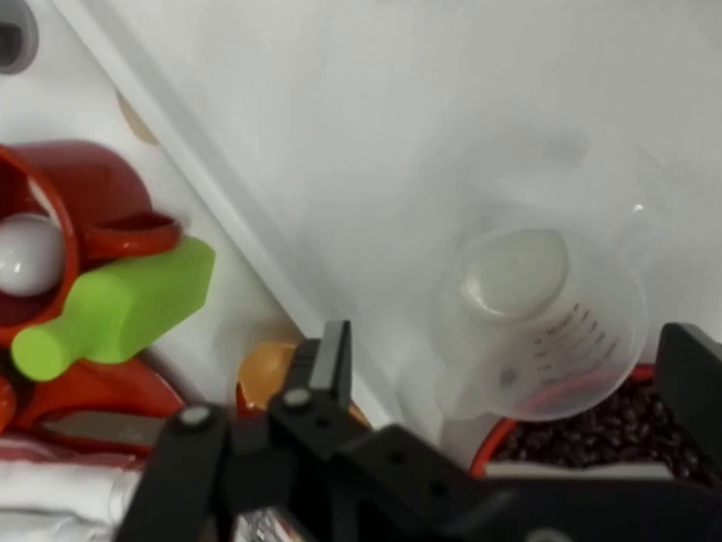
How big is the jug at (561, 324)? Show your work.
True span: about 11.2 cm
Endpoints: (432, 324), (648, 324)
Span in the image = 648 - 432 = 216 px
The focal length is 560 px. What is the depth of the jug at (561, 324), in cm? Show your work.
Distance from the camera = focal length * true span / span in the image = 560 * 11.2 / 216 = 29.0 cm
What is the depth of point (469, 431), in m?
0.322
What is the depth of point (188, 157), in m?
0.286
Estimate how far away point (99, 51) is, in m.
0.274
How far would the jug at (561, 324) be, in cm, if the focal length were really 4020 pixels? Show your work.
Distance from the camera = focal length * true span / span in the image = 4020 * 11.2 / 216 = 208.4 cm
